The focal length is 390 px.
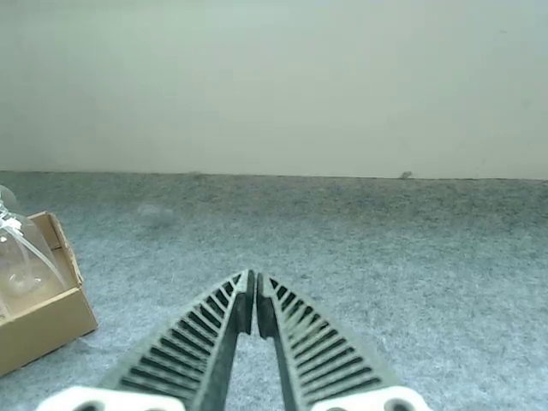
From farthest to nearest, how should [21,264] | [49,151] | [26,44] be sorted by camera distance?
[49,151] > [26,44] > [21,264]

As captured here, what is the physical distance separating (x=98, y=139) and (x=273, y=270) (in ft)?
1.157

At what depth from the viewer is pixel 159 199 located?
0.470m

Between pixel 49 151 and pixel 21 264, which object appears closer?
pixel 21 264

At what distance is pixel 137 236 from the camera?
1.321ft

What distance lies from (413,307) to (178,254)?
21.4 centimetres

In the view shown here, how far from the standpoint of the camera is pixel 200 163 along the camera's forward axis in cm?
51.5

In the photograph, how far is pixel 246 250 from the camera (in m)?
0.362

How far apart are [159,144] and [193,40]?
0.483ft

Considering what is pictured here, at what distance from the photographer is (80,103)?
51.4 centimetres

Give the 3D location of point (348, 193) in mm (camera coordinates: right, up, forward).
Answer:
(72, 14, 434)

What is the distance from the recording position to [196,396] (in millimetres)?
79

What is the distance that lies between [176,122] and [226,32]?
0.132 metres

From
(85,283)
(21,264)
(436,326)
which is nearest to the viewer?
(436,326)

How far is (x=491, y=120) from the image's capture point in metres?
0.398

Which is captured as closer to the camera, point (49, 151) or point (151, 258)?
point (151, 258)

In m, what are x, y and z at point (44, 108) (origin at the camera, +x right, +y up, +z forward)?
(-0.328, 0.134, 0.531)

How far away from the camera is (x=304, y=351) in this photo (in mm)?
93

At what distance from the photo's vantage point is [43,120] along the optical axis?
543 mm

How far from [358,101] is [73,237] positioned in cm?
34.0

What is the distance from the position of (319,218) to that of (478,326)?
7.02 inches

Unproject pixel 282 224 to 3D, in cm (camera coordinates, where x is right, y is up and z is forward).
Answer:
(-0.2, -1.9, 39.4)
